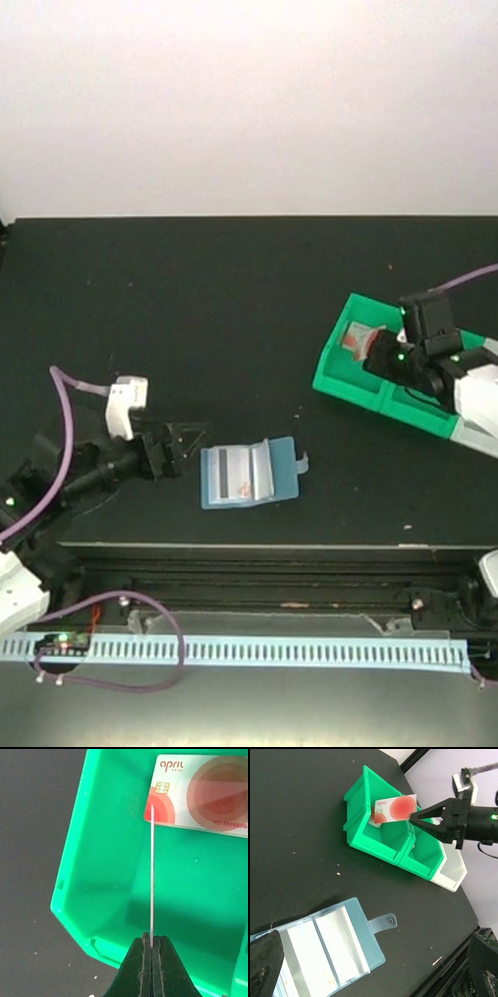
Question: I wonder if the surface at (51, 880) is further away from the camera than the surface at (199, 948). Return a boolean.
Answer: true

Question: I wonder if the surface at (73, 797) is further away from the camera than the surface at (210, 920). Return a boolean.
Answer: true

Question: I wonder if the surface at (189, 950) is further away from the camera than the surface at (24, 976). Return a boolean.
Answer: false

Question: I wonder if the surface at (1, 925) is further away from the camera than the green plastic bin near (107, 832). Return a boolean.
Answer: true

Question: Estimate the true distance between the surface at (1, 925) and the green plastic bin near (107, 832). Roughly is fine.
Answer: 0.21 meters

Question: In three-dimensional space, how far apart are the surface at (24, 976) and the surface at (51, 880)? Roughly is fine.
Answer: 0.11 meters

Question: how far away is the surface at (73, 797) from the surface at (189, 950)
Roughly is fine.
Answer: 0.18 meters

